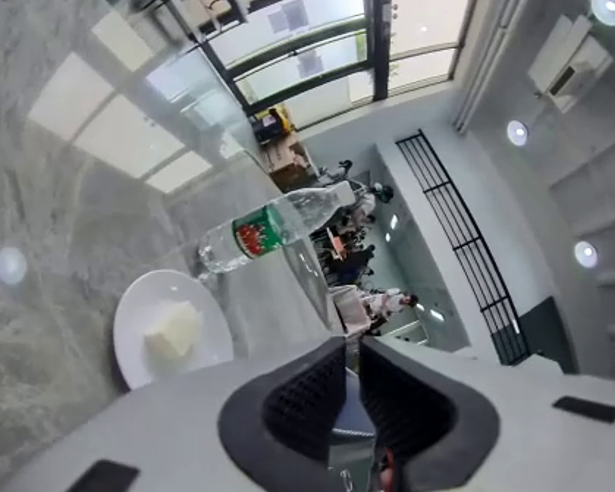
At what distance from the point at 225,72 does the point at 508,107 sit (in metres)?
6.407

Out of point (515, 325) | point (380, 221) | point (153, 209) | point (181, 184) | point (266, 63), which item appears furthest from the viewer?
point (380, 221)

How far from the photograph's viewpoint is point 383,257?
673.1 cm

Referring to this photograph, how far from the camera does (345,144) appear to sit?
15.547 ft

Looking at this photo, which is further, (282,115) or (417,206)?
(417,206)

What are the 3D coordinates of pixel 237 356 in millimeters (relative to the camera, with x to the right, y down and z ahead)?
(-105, 159, 308)

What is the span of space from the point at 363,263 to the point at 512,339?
4209mm

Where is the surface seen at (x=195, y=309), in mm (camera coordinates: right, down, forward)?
(-144, 81, 276)

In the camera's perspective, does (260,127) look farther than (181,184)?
Yes

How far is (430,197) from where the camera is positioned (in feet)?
15.039

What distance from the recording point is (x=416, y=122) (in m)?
4.501

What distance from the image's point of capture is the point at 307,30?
2.441 meters

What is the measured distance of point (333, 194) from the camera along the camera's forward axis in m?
0.289

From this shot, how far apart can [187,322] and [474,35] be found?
17.961 ft

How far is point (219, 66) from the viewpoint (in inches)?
105.74

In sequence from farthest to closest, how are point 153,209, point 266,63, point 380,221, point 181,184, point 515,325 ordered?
point 380,221 > point 515,325 > point 266,63 > point 181,184 > point 153,209

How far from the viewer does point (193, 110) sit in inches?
17.02

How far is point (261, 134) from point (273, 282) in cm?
396.2

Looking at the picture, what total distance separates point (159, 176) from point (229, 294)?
206mm

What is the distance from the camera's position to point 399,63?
10.574 ft

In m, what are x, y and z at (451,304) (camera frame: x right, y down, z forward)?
(3.180, 1.401, 4.287)

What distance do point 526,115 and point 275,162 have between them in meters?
5.850

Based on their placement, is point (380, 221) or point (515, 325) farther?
point (380, 221)
